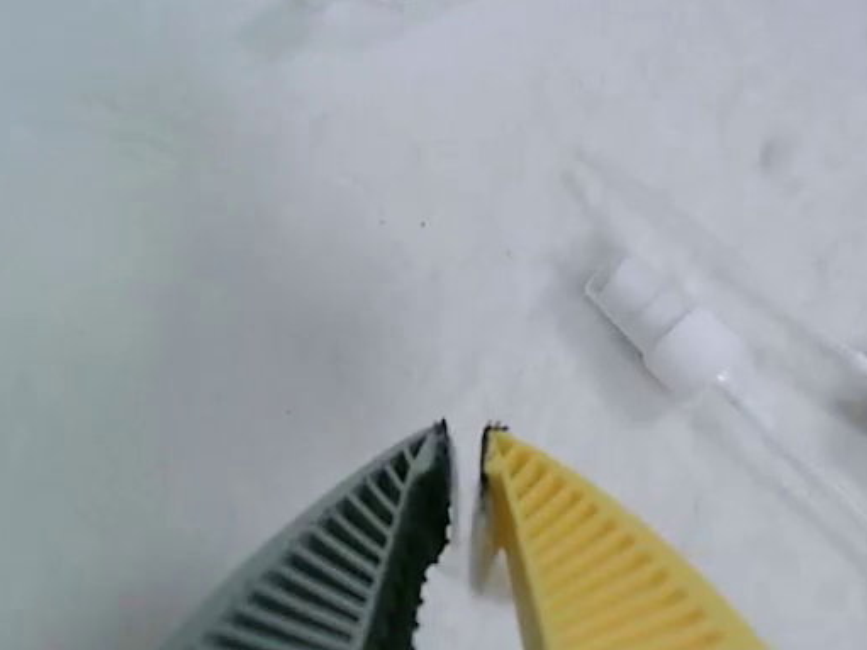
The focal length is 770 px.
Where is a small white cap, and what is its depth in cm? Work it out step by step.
Location: (686, 345)
Edges: (607, 267), (719, 379)
Apparent size = √((719 - 607)² + (379 - 267)²) = 158 px
True size ≈ 4.0 cm
Distance = focal length · true size / apparent size = 770 · 4.0 / 158 = 19.5 cm
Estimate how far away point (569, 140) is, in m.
0.212
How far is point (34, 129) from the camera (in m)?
0.219
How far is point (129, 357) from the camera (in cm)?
20.6
